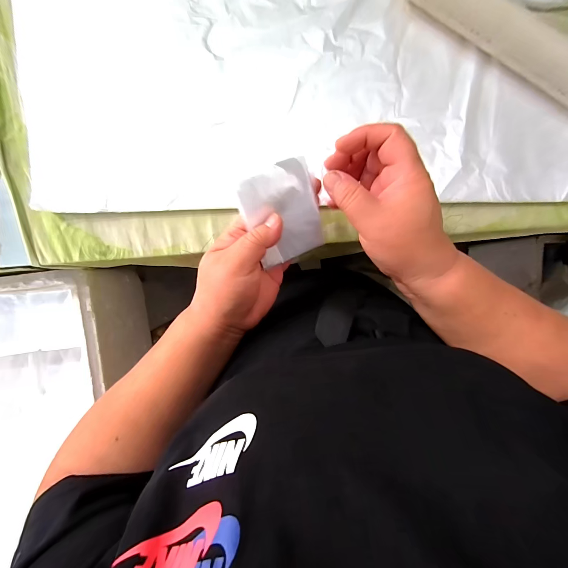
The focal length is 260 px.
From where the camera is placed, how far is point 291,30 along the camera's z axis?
29.2 centimetres

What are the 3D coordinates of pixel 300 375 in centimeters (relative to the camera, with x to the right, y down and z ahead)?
(1.1, 6.2, 18.0)

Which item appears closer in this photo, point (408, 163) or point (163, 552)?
point (163, 552)

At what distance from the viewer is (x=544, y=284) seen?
0.715 m

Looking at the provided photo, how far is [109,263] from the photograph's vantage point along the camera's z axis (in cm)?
31.4

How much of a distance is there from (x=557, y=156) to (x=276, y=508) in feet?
1.477

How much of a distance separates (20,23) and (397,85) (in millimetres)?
400

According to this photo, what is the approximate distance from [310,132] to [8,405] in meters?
0.631

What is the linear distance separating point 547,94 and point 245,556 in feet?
1.603

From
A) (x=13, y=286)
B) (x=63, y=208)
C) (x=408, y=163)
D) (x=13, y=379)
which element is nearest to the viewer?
(x=408, y=163)

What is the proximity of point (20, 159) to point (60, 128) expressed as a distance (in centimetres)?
5.9

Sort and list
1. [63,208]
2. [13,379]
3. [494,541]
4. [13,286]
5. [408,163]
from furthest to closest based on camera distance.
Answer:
[13,379] → [13,286] → [63,208] → [408,163] → [494,541]

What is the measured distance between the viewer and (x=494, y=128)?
30.8cm

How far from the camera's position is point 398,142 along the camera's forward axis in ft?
0.664

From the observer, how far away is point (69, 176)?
0.961ft

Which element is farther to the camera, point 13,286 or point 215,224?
point 13,286

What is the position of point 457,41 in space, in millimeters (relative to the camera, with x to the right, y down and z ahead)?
(197, -275, 301)

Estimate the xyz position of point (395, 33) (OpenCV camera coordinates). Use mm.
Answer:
(126, -282, 298)

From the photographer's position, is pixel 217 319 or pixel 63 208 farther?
pixel 63 208

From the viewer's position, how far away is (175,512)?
14.0 cm

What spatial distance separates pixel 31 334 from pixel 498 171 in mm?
642

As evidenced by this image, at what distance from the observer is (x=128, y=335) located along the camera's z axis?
440 mm

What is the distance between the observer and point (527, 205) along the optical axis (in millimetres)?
320
